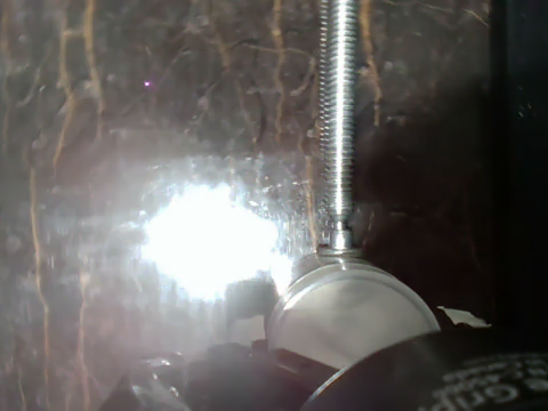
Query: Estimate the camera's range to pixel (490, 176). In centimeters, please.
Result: 27.2 centimeters.
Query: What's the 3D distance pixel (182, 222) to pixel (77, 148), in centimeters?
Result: 6.9 centimeters.
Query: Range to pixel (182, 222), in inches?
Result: 10.7 inches.
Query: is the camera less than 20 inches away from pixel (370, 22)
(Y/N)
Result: Y.
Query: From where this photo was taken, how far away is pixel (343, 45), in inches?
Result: 10.0 inches.
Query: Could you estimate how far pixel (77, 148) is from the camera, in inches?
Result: 10.8 inches.
